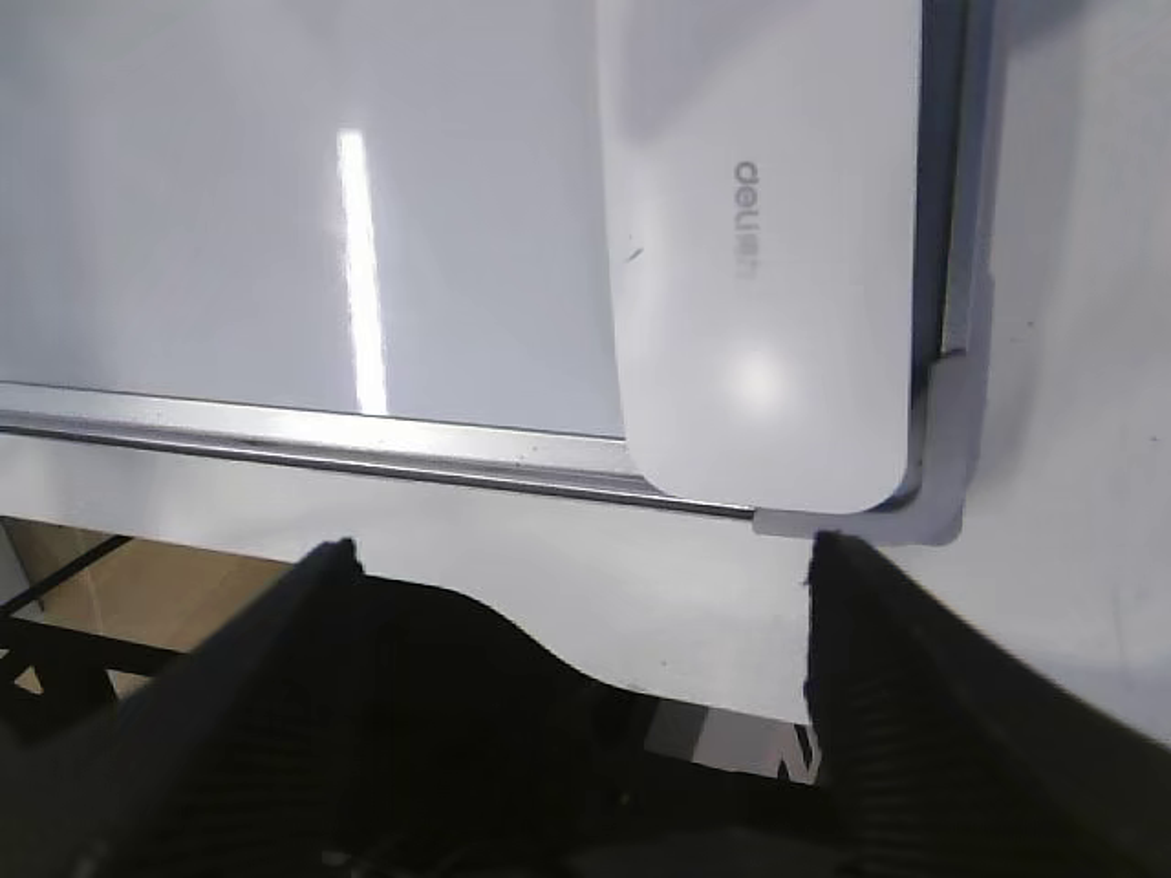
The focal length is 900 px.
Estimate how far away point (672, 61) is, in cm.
18.0
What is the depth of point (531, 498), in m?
0.27
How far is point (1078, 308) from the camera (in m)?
0.20
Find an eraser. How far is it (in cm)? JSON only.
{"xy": [769, 240], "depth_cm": 18.1}
